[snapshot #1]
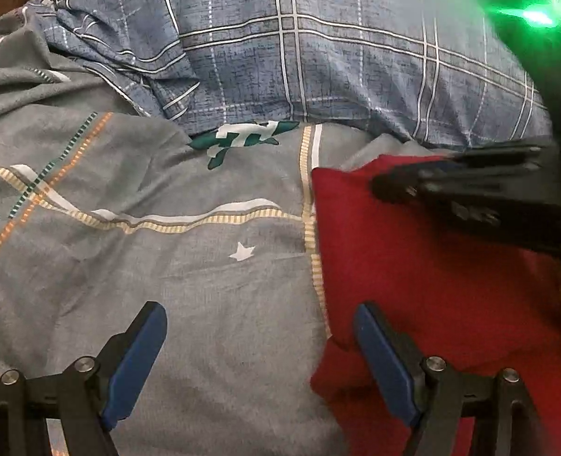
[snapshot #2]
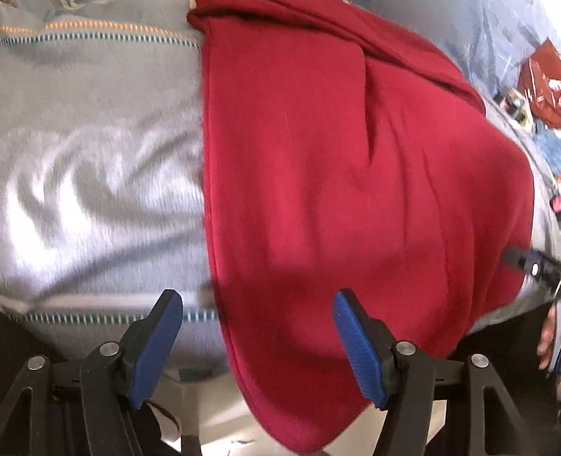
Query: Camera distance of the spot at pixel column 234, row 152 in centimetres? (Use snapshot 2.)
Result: About 12.4 cm.
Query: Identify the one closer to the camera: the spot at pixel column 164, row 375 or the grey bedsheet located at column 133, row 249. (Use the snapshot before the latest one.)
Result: The spot at pixel column 164, row 375.
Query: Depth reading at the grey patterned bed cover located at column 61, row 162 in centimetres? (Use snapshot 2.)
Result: About 9.3 cm.
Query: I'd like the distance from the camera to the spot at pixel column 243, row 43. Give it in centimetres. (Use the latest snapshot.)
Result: About 14.5 cm.
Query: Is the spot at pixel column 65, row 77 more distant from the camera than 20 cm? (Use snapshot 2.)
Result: No.
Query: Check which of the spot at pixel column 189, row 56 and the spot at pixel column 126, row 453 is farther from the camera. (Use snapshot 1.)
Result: The spot at pixel column 189, row 56.
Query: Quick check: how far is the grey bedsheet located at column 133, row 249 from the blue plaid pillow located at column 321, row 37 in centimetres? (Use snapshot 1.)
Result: About 24.7 cm.
